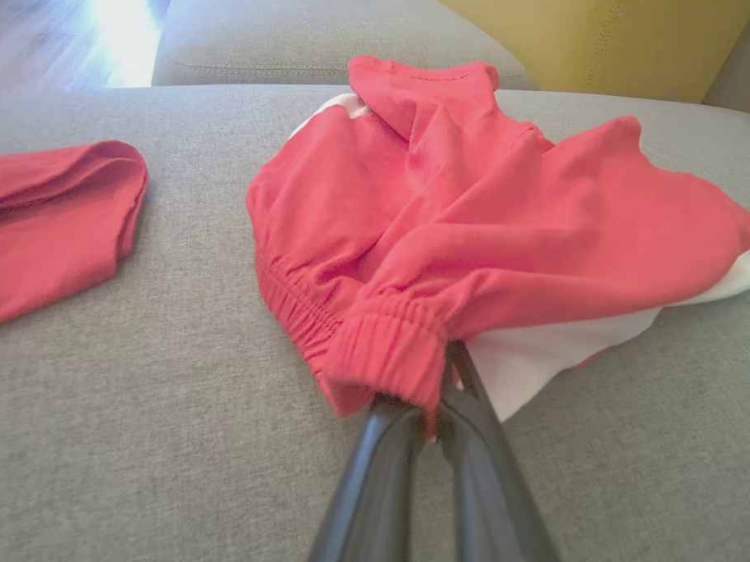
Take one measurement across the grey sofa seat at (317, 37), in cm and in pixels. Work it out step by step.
Real span ≈ 51.5 cm
Edge pixels: (161, 36), (494, 40)
Span in the image = √((494 - 161)² + (40 - 36)²) = 333 px
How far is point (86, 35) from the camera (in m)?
1.44
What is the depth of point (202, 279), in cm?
17.1
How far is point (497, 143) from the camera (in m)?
0.25
